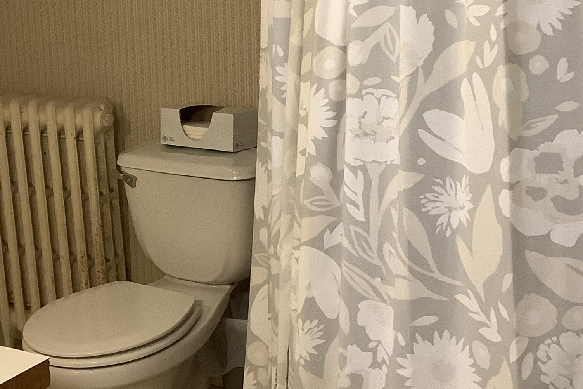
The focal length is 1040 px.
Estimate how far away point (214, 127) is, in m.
2.72
